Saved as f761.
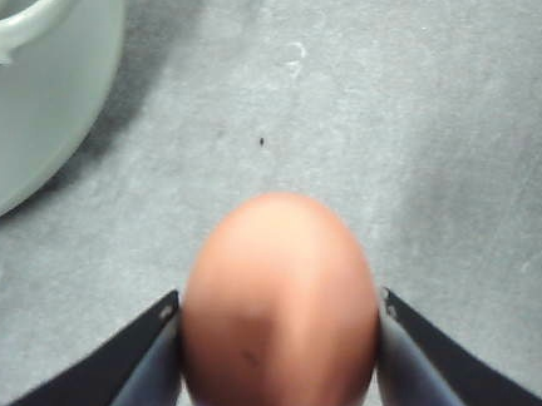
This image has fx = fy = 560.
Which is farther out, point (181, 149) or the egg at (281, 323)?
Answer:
point (181, 149)
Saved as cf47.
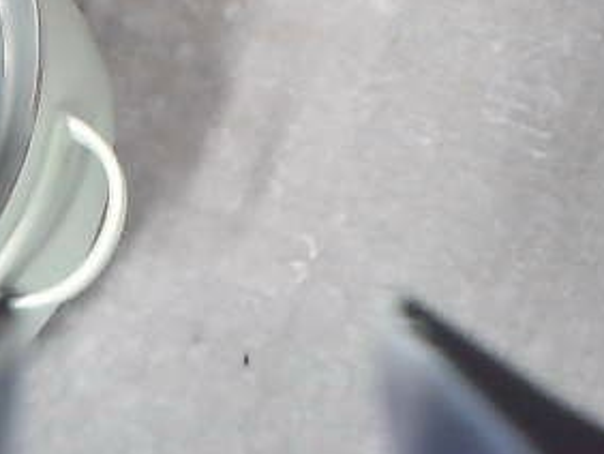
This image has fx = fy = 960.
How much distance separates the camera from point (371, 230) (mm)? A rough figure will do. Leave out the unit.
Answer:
444
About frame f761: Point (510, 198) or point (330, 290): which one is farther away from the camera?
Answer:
point (510, 198)
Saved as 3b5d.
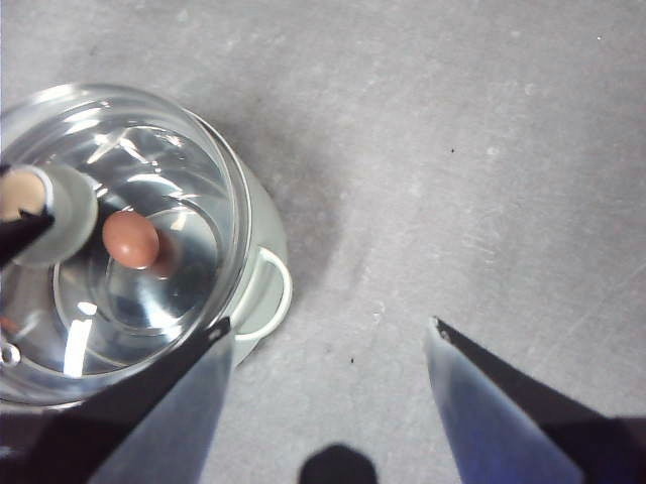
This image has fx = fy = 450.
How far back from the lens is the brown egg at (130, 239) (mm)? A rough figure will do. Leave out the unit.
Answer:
384
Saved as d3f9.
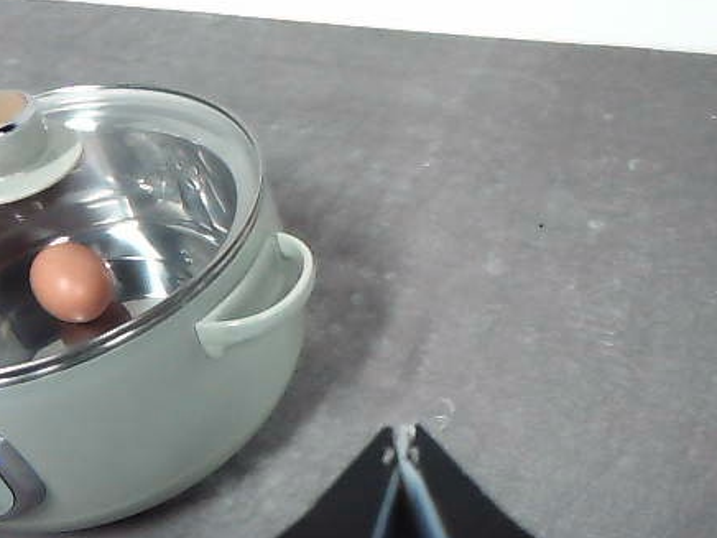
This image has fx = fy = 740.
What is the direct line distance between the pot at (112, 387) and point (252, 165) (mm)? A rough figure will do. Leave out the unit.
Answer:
140
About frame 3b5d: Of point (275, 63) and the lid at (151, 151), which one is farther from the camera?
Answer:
point (275, 63)
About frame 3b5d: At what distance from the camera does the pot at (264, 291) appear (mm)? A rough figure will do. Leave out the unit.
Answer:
345
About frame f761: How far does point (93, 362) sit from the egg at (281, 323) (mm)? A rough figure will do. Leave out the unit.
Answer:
33
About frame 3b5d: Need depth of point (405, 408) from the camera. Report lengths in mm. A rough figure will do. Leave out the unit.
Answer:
408
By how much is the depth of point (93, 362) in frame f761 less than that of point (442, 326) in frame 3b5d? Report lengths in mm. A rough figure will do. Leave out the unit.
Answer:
34
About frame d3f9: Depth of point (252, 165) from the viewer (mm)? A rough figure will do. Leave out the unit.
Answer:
404
